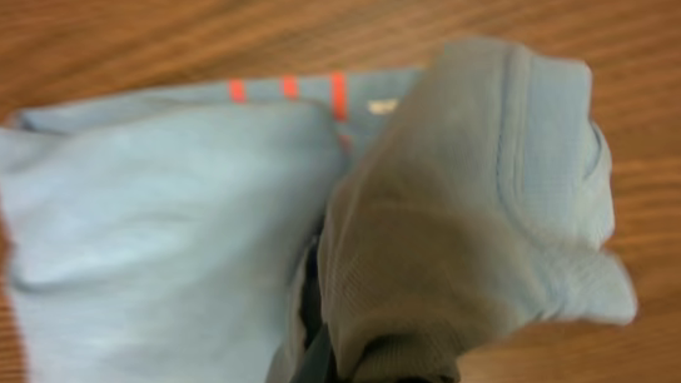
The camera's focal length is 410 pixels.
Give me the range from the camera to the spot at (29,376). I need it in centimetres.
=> 22.7 centimetres
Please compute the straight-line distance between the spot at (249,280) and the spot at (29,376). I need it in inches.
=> 5.3 inches
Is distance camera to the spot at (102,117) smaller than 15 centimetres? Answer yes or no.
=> no
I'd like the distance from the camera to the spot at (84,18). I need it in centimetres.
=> 21.5 centimetres
